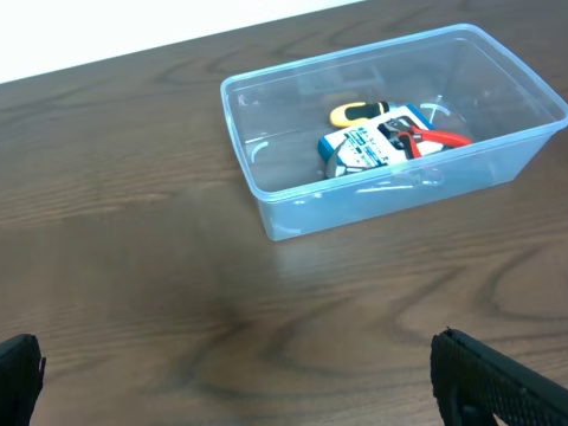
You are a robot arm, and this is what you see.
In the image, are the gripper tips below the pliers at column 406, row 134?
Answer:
Yes.
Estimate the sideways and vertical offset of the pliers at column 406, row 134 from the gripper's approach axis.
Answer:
Go 19.3 cm to the right and 4.3 cm down.
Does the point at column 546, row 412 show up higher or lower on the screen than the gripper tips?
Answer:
In the photo, the point at column 546, row 412 appears lower than the gripper tips.
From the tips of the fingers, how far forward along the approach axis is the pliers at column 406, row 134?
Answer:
37.8 cm or so.
